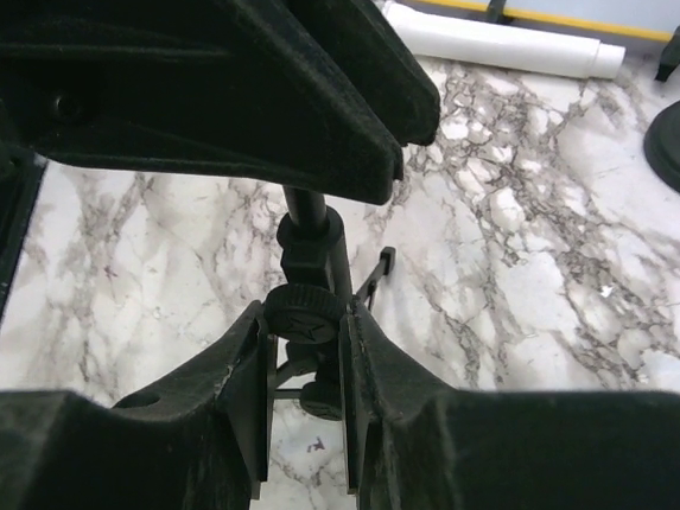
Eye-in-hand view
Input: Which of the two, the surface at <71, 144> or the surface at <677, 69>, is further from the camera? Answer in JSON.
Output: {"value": "surface at <677, 69>"}
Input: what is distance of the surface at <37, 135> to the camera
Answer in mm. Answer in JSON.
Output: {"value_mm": 97}
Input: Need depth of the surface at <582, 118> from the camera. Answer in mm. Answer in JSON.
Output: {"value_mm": 375}
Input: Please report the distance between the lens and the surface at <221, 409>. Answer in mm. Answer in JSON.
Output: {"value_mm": 74}
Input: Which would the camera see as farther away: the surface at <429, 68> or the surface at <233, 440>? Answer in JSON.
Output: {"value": "surface at <429, 68>"}
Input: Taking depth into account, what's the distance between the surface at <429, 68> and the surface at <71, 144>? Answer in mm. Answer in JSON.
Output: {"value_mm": 394}
